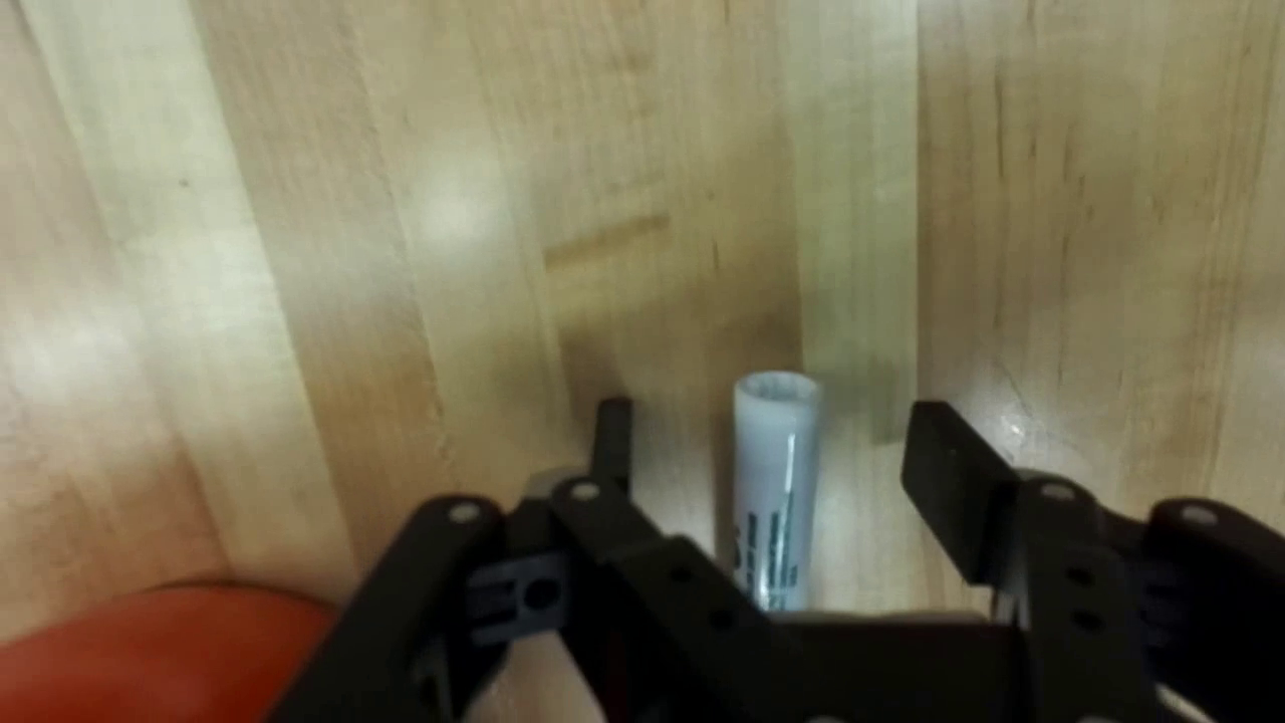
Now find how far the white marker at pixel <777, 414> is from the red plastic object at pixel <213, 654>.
roughly 114 millimeters

